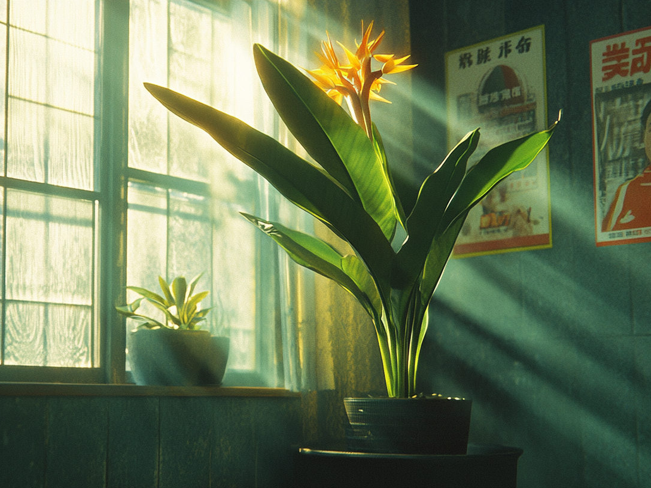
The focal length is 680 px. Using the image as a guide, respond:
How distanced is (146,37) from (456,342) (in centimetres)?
152

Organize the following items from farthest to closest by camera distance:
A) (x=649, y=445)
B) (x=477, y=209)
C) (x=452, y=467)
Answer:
(x=477, y=209) → (x=649, y=445) → (x=452, y=467)

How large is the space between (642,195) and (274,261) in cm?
118

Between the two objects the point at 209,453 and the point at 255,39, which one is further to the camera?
the point at 255,39

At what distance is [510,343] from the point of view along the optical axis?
7.98 ft

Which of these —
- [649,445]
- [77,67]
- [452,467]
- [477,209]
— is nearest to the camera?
[452,467]

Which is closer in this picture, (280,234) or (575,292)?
(280,234)

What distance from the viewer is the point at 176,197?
1.94 meters

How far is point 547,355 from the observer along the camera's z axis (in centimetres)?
235

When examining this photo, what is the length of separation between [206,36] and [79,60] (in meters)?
0.45

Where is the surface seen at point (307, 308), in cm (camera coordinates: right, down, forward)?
(-6, 19, 204)

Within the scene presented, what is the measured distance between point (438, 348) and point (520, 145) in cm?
140

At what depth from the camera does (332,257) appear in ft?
4.89

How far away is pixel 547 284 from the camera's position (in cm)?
238

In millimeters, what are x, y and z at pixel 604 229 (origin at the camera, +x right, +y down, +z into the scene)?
(904, -48, 2280)

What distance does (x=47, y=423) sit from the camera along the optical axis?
55.2 inches

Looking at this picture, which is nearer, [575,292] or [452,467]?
[452,467]

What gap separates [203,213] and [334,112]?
2.61 ft

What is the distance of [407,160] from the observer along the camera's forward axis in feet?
8.72

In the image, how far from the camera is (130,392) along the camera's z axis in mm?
1561

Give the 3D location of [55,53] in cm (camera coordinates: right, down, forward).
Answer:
(-68, -48, 167)

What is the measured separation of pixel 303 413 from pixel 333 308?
1.09ft

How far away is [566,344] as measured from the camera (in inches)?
91.0
